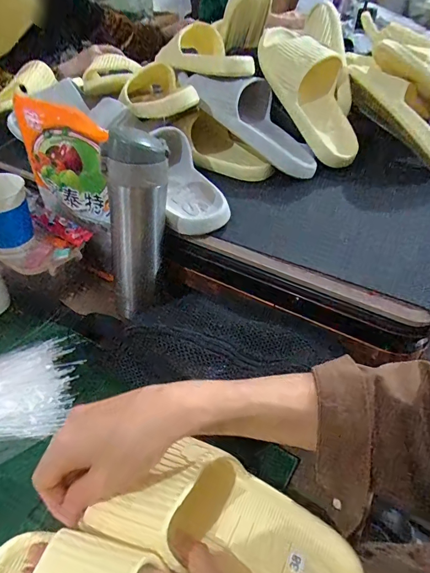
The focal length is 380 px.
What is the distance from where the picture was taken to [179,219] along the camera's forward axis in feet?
1.497

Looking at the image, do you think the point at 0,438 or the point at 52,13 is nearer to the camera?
the point at 0,438

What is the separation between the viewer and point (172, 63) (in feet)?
2.139

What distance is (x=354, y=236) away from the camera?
1.139 meters

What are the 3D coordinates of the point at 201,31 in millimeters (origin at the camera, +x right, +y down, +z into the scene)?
(-24, -447, 674)

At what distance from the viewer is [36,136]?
0.479m

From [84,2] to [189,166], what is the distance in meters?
0.936

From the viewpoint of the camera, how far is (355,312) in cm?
40.1

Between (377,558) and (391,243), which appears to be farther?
(391,243)

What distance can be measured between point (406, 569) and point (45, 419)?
1.176 ft

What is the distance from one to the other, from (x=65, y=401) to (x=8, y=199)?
0.270 m

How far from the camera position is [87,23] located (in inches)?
45.36

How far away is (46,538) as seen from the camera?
29.0 cm

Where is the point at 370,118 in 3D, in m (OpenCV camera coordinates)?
(0.264, -0.285, 0.652)

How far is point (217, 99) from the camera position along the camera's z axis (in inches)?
21.85

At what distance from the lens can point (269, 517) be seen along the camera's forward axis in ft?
1.025

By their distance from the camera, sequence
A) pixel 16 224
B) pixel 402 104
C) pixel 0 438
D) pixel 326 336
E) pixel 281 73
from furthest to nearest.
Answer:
1. pixel 281 73
2. pixel 402 104
3. pixel 16 224
4. pixel 326 336
5. pixel 0 438

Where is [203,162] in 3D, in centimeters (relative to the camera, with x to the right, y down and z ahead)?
(-1.7, -19.0, 58.9)

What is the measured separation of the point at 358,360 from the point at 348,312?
58 mm

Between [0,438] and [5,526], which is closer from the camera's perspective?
[5,526]

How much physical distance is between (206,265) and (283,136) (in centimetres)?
26.7

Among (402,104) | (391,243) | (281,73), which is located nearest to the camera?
(402,104)

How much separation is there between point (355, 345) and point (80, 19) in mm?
1254
